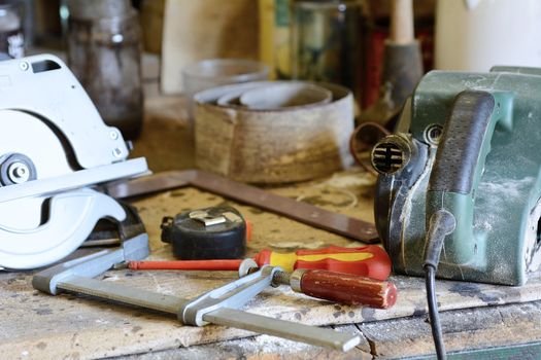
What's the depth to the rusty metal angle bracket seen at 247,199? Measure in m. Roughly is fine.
1.3
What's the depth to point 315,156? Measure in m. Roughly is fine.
1.4
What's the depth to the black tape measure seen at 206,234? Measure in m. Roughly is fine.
1.1
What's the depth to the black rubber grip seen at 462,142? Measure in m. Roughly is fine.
1.0
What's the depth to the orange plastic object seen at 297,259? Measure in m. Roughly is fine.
1.1
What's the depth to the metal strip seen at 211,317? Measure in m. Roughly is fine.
1.0
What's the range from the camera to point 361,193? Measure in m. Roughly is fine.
1.3
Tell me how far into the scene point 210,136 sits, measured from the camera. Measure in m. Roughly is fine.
1.4
